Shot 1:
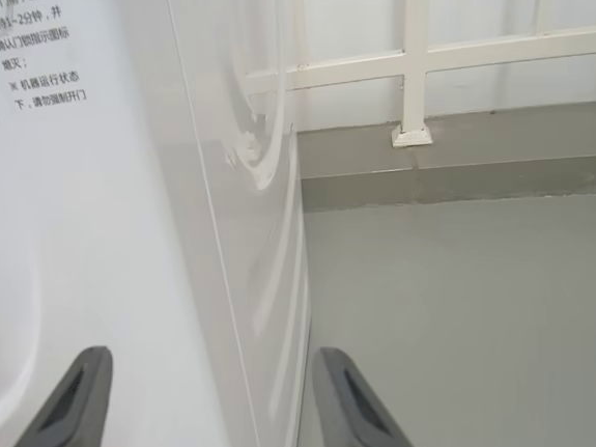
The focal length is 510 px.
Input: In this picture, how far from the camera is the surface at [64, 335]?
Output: 227 millimetres
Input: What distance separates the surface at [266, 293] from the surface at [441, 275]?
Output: 486 millimetres
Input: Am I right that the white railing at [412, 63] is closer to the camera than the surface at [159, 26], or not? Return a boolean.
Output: False
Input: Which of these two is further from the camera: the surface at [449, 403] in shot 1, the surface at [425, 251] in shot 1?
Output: The surface at [425, 251] in shot 1
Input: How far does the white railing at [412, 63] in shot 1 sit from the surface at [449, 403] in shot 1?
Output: 617 millimetres
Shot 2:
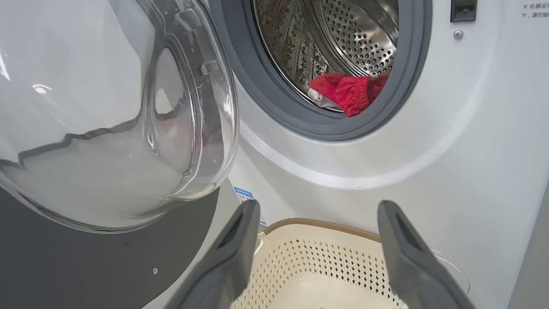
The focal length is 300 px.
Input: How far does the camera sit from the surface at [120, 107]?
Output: 262 millimetres
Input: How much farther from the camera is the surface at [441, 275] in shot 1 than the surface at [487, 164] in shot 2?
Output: 512 millimetres
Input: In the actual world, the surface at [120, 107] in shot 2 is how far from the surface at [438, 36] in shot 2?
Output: 299 millimetres
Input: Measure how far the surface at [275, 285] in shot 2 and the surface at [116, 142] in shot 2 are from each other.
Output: 430 millimetres
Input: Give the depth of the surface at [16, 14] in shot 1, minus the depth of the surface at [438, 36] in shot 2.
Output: -119 millimetres
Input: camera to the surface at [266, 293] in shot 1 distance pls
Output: 372 millimetres
